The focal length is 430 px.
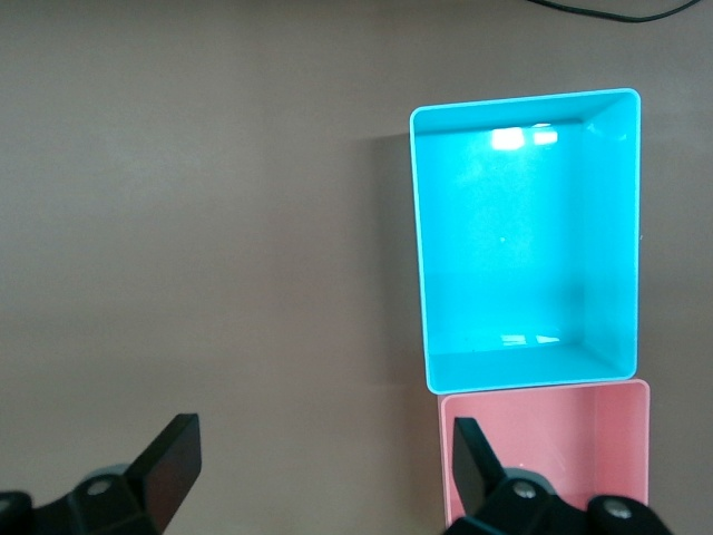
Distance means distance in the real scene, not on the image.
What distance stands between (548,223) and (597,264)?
0.08 m

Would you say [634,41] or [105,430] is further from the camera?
[105,430]

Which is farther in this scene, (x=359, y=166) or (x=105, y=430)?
(x=105, y=430)

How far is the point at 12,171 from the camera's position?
57.0 centimetres

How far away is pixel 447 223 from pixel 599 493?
0.45 meters

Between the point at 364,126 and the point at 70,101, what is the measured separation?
0.38 m

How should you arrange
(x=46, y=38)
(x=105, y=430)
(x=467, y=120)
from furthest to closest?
(x=105, y=430), (x=46, y=38), (x=467, y=120)

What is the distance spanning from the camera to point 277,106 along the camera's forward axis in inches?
21.73

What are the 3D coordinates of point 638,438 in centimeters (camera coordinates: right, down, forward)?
(34.0, 20.5, 51.8)

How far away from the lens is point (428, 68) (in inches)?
21.33

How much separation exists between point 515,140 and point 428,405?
376 mm

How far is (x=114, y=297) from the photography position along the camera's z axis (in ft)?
1.95

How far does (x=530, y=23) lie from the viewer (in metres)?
0.53

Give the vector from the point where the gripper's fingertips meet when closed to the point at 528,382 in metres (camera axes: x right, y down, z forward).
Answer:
(0.208, 0.072, 0.335)

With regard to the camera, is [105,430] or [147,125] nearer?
[147,125]

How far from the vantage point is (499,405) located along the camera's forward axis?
0.60 m

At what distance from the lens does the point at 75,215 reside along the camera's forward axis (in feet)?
1.90

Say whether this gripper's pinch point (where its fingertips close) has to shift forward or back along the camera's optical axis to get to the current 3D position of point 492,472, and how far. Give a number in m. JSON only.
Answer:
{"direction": "back", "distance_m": 0.049}

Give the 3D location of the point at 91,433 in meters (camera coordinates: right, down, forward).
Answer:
(-0.390, 0.239, 0.623)

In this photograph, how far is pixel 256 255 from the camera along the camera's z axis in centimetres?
58.1

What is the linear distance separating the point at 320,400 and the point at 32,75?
0.57 meters

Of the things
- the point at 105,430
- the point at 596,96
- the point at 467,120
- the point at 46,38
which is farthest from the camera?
the point at 105,430

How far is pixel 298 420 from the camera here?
2.017 feet

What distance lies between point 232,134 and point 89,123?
189 millimetres

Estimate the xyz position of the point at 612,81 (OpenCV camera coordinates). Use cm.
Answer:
(32.0, -23.7, 54.0)

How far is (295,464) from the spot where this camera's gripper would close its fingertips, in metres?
0.52

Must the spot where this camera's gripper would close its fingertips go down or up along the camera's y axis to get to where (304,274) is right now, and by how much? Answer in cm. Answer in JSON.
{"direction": "up", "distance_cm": 5.3}
